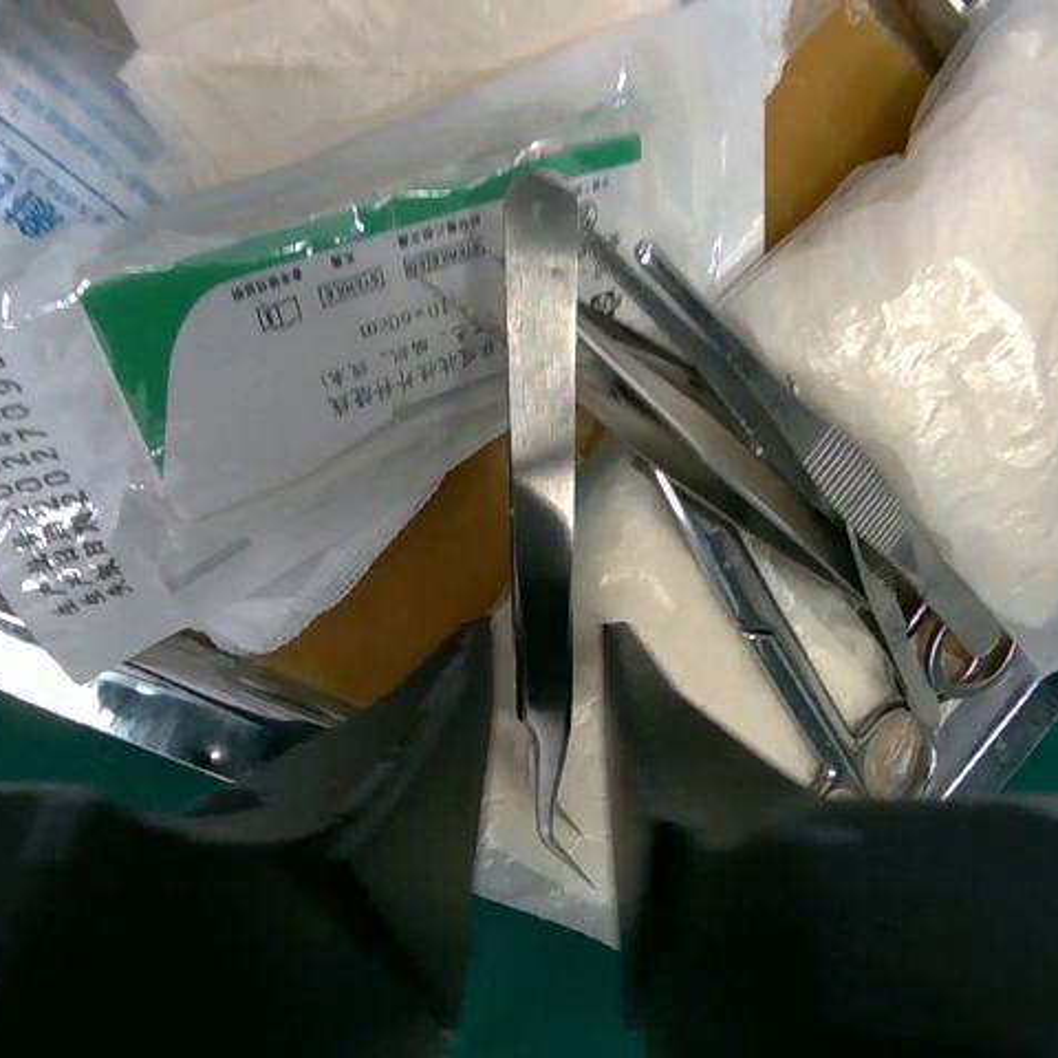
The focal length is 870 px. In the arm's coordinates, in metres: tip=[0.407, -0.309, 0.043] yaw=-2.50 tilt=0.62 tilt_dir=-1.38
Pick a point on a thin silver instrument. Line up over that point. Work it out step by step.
Thin silver instrument: at (543, 208)
Going straight down, the gripper lands at: (550, 638)
Error right in the picture ≈ -0.004 m
Error up in the picture ≈ 0.069 m
Picture right, in the arm's axes = (cos(yaw), sin(yaw)) = (cos(-2.50), sin(-2.50)) = (-0.801, -0.598)
Picture up, in the arm's axes = (-sin(yaw), cos(yaw)) = (0.598, -0.801)
Move = error right × picture right + error up × picture up = -0.004 × (-0.801, -0.598) + 0.069 × (0.598, -0.801) = (0.044, -0.053) m
New position = tip + move = (0.407, -0.309) + (0.044, -0.053) = (0.451, -0.362) m
Length of the move = √(0.044² + (-0.053)²) = 0.069 m
Lined up to begin with (within 0.02 m)? 0.069 ≥ 0.02, so no
